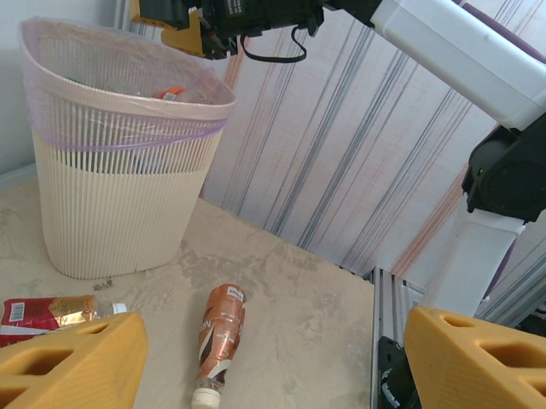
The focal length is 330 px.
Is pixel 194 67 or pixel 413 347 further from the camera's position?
pixel 194 67

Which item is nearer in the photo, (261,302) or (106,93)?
(106,93)

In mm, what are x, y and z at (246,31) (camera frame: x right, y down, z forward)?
(-25, -193, 372)

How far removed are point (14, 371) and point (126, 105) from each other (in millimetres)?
316

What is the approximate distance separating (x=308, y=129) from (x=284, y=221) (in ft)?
0.766

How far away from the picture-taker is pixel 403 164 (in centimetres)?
67.9

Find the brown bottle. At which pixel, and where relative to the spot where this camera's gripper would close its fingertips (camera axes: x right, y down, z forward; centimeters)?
(220, 327), offset (-6.6, 13.3, 34.9)

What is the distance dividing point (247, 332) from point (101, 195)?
29.4cm

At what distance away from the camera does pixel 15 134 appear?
644 millimetres

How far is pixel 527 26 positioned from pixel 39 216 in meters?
0.867

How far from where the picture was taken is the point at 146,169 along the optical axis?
40.9 cm

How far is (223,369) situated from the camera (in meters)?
0.418

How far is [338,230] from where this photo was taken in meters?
0.783

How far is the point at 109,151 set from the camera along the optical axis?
366 mm

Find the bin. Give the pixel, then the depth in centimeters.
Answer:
[120, 205], 42.4 centimeters

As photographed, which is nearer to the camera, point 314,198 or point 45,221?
point 45,221

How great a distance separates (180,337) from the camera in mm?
470

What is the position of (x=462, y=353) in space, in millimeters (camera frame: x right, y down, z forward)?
(39, 30, 66)

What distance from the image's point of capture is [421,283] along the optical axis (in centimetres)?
77.6
